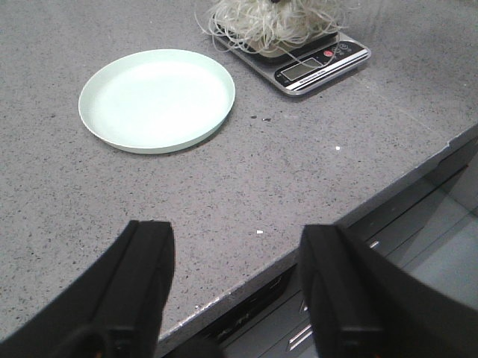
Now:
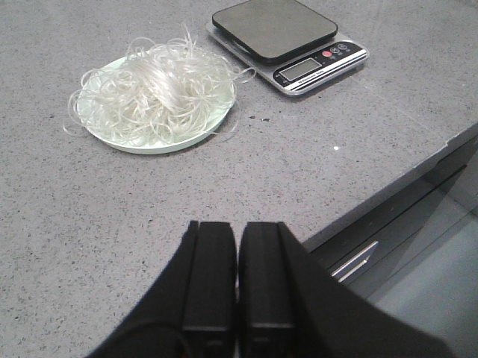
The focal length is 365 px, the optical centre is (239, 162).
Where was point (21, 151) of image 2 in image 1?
[22, 150]
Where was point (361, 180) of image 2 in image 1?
[363, 180]
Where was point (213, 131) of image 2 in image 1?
[214, 131]
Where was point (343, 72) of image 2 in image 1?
[344, 72]
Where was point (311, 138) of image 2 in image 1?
[312, 138]
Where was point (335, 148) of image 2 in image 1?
[337, 147]
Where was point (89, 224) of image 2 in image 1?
[90, 224]
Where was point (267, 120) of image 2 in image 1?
[268, 120]
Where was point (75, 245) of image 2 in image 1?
[76, 245]
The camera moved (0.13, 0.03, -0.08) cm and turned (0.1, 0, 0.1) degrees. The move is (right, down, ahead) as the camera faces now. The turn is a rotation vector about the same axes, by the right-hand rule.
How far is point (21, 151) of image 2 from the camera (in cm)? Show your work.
In image 1: (22, 150)
Lens distortion: small
Without the rotation = (22, 150) rotated by (-0.1, 0, -0.1) degrees = (22, 151)
Disparity in x = 22 - 21 = 1 px, too small to triangulate
Depth by eye: about 41.0 cm
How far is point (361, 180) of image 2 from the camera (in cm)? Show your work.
In image 1: (363, 180)
Lens distortion: small
Without the rotation = (363, 180) rotated by (-0.1, 0, -0.1) degrees = (363, 180)
Disparity in x = 363 - 361 = 2 px, too small to triangulate
Depth by eye: about 37.8 cm
